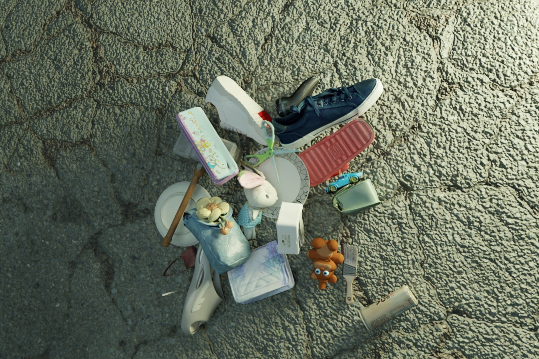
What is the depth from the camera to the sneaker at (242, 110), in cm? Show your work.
Edge pixels: (208, 89), (266, 144)
True size parallel to the image plane ~ 21.5 cm
Size in the image = sqrt((266 - 208)**2 + (144 - 89)**2) = 80 px
Focal length ~ 460 px
Distance = focal length * true size / size in the image = 460 * 21.5 / 80 = 123.6 cm
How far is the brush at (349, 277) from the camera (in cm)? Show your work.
Edge pixels: (350, 244), (349, 304)
True size parallel to the image plane ~ 15.0 cm
Size in the image = sqrt((350 - 349)**2 + (304 - 244)**2) = 60 px
Distance = focal length * true size / size in the image = 460 * 15.0 / 60 = 115.0 cm
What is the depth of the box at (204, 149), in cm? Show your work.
Edge pixels: (184, 110), (228, 180)
True size parallel to the image plane ~ 21.1 cm
Size in the image = sqrt((228 - 184)**2 + (180 - 110)**2) = 83 px
Distance = focal length * true size / size in the image = 460 * 21.1 / 83 = 116.9 cm
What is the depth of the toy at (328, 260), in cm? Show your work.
Edge pixels: (321, 237), (321, 289)
True size parallel to the image plane ~ 12.9 cm
Size in the image = 289 - 237 = 52 px
Distance = focal length * true size / size in the image = 460 * 12.9 / 52 = 114.1 cm
